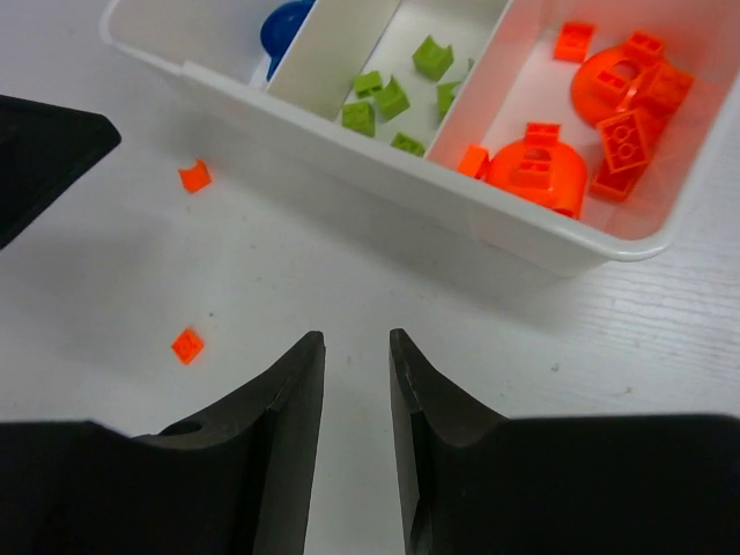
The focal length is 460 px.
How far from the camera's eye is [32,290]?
32.3 centimetres

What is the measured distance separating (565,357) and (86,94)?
1.252 ft

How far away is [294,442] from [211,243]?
0.220 metres

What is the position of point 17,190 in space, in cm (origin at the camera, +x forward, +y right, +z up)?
(15.8, -12.4, 3.2)

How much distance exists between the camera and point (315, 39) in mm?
223

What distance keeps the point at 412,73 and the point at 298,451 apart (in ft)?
0.755

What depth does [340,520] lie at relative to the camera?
0.768 ft

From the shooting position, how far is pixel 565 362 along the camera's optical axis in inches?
8.59

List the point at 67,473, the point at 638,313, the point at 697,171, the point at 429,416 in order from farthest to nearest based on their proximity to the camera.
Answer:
the point at 638,313 → the point at 697,171 → the point at 429,416 → the point at 67,473

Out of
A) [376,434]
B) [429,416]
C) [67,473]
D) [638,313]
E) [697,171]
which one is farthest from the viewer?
[376,434]

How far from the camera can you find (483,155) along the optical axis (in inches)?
8.90

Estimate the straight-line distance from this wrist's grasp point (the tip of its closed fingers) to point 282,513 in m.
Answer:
0.072

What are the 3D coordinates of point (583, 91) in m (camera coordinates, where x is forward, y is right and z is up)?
(0.226, 0.105, 0.094)

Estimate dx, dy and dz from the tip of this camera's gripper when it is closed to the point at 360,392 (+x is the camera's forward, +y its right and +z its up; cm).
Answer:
(9.5, -0.1, -4.0)

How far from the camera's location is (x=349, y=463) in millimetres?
238

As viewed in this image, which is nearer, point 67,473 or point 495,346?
point 67,473

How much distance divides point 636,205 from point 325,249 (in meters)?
0.157

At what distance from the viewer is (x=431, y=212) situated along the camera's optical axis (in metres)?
0.218

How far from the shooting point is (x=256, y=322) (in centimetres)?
26.9

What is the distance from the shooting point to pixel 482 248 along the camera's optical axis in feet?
0.784

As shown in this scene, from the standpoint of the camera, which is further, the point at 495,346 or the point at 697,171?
the point at 495,346

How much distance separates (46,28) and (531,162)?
1.339ft

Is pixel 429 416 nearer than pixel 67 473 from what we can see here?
No

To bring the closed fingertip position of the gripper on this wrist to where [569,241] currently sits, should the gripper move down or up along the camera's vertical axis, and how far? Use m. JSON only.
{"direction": "up", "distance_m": 0.032}

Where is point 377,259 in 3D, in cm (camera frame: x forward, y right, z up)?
(25.5, 0.3, 1.2)

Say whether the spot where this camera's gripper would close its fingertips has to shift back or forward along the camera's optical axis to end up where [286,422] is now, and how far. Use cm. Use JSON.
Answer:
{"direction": "back", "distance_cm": 6.4}

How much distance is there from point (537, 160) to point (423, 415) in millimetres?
173
